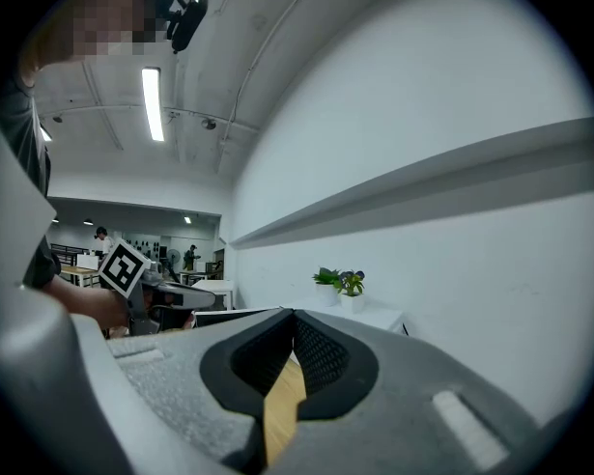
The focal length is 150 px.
**i need the depth for the spot at x=218, y=291**
Relative to the camera, the spot at x=218, y=291 sits at a depth of 1.7 m.

**i need the depth for the spot at x=268, y=133**
Relative to the camera, the spot at x=268, y=133 sits at a depth of 1.4 m.

**i need the depth for the spot at x=355, y=150**
Relative to the camera, the spot at x=355, y=150 sits at a depth of 0.5 m.

**i need the depth for the spot at x=183, y=203**
Relative to the camera, the spot at x=183, y=203 sits at a depth of 2.4 m.

**i need the depth for the spot at x=276, y=253**
Relative to the camera, the spot at x=276, y=253 sits at a depth of 1.4 m.

**i need the depth for the spot at x=415, y=326**
Relative to the camera, the spot at x=415, y=326 sits at a depth of 0.4 m.

**What is the Euclidean distance between the spot at x=355, y=150 and the spot at x=415, y=326?**
In the real scene, the spot at x=355, y=150 and the spot at x=415, y=326 are separated by 0.7 m, point to point.

**Please report the distance between the lens and the spot at x=370, y=136.**
From where the picture was taken, the spot at x=370, y=136 is about 0.5 m away.

